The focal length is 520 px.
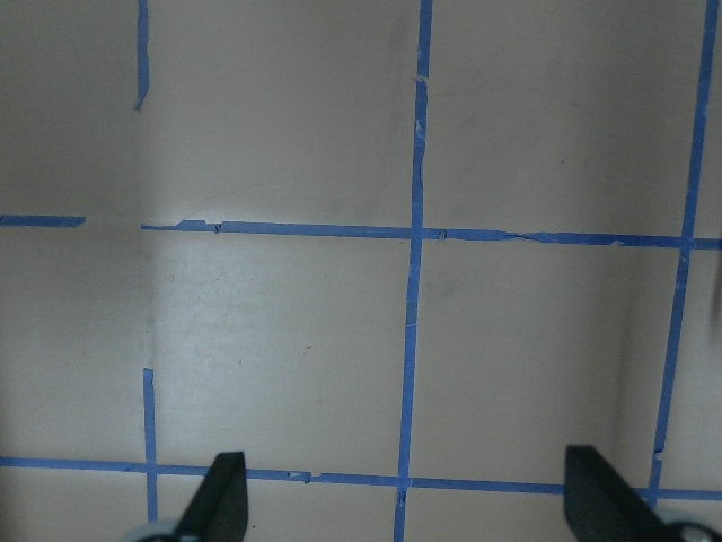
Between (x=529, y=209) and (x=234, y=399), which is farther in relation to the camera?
(x=234, y=399)

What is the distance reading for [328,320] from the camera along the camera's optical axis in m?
0.484

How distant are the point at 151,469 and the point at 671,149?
1.845 ft

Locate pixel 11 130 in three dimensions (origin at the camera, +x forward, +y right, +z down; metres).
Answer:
(0.468, -0.316, -0.126)

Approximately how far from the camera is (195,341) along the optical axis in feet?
1.613

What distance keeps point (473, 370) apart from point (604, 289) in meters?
0.138

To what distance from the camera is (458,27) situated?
44.1 cm

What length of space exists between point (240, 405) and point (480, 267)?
259 mm

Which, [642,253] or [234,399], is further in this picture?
[234,399]

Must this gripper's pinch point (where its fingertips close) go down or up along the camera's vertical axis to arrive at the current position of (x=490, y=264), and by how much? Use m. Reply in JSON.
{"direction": "up", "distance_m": 0.063}

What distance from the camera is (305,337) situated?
487 mm

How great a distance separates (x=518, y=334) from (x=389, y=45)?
278 mm

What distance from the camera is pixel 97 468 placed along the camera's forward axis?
0.515 m

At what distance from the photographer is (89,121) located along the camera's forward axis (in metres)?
0.465

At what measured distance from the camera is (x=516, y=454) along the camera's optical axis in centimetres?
49.6

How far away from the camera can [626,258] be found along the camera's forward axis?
1.526 ft

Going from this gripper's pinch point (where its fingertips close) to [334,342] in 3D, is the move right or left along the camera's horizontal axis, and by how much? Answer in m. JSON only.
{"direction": "left", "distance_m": 0.039}

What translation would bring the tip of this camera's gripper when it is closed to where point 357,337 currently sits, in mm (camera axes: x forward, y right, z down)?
(325, -18, 3)

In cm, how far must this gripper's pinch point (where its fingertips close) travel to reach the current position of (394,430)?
35.0

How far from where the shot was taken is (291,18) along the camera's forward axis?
445 mm

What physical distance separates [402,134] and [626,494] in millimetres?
379

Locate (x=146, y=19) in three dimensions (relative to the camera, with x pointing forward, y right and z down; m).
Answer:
(0.450, -0.187, -0.216)

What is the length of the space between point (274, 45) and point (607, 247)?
0.339 meters

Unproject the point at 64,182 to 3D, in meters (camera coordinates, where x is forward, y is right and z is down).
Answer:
(0.474, -0.270, -0.080)

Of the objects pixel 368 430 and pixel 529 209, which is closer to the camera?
pixel 529 209
